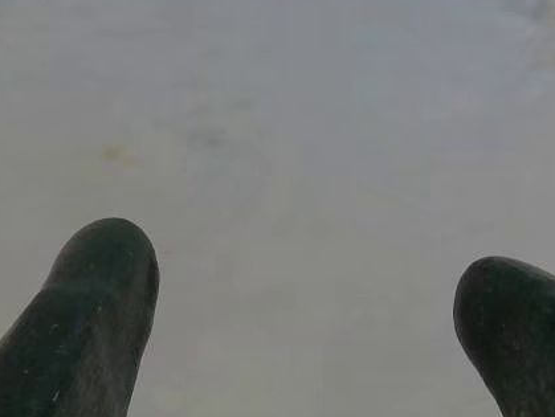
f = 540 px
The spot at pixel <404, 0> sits 0.356 m from the camera.
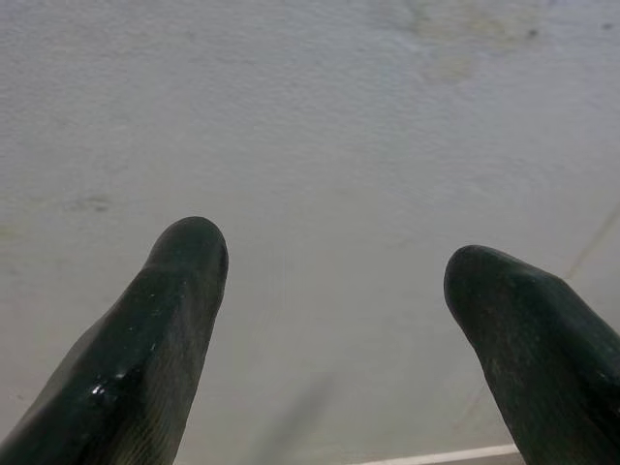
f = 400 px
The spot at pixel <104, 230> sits 0.293 m from the camera.
